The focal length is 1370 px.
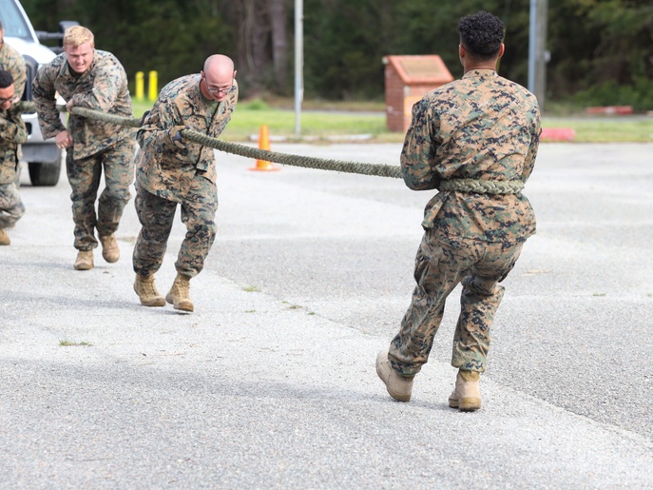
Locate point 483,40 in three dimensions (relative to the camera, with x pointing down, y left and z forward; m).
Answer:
(-0.87, -0.67, 5.83)

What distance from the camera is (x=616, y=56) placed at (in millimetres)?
40476

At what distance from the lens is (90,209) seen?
32.0 ft

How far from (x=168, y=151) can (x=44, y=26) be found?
49033 mm

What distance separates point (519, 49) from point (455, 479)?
1557 inches

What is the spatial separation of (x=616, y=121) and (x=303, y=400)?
2586 cm

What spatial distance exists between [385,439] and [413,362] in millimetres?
536

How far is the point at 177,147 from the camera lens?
26.3 ft

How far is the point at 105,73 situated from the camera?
932 centimetres

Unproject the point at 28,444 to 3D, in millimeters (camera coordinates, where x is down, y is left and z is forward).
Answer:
(814, 1217, 5578)

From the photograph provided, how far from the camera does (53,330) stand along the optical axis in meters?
7.91

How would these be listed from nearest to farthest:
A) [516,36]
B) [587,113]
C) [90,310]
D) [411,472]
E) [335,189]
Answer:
[411,472] < [90,310] < [335,189] < [587,113] < [516,36]

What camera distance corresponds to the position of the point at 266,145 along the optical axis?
18946mm

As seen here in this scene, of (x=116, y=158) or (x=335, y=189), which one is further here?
(x=335, y=189)

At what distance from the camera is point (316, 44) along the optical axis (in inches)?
2011

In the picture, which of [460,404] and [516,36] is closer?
[460,404]

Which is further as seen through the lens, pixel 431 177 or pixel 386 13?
pixel 386 13

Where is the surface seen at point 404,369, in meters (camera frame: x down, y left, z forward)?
(0.56, -0.35, 6.20)

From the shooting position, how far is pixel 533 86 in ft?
95.0

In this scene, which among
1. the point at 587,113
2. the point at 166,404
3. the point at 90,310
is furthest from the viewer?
the point at 587,113

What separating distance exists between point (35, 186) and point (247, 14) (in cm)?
3112

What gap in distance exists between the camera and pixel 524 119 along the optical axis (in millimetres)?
5859

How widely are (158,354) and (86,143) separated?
2570mm
